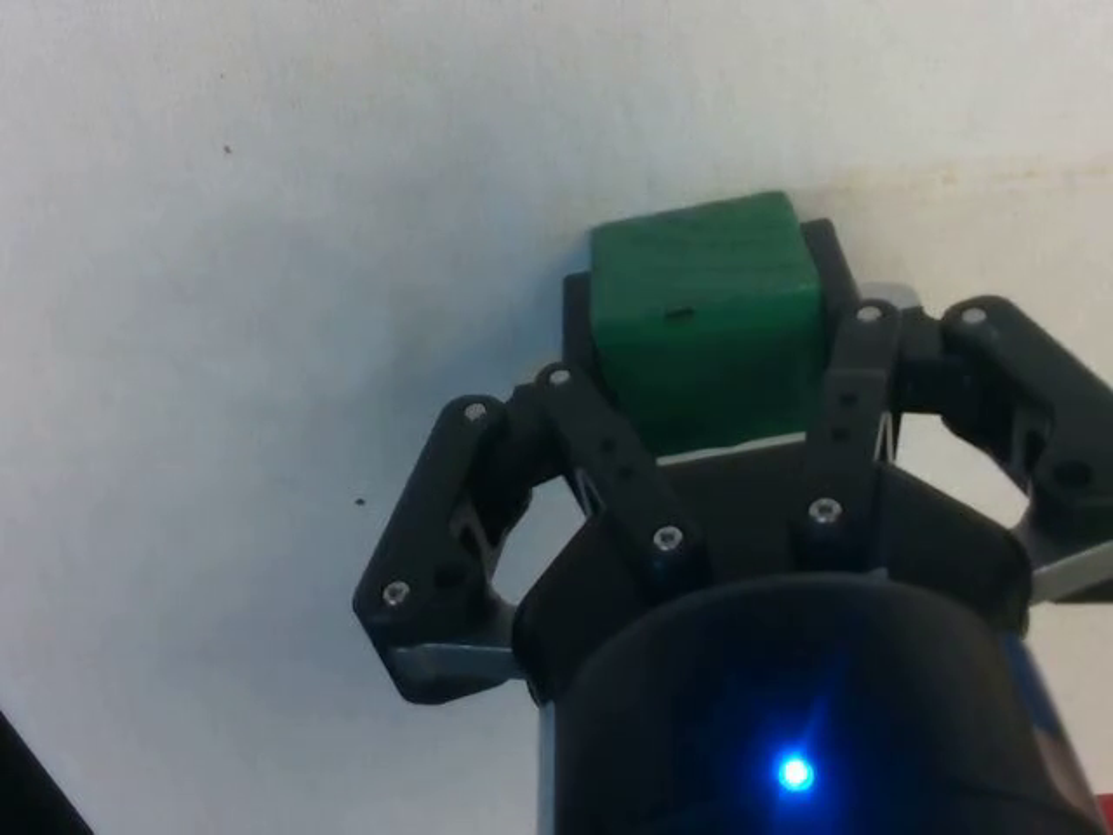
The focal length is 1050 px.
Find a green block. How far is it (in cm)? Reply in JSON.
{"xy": [705, 329], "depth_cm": 21.9}
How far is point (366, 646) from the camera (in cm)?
36.6
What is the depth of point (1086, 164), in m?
0.251
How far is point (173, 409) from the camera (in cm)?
30.8
